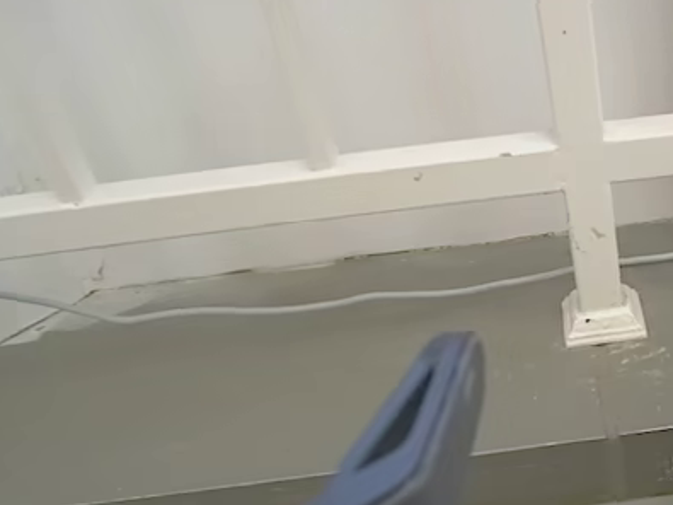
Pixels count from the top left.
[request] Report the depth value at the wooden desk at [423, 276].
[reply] not found
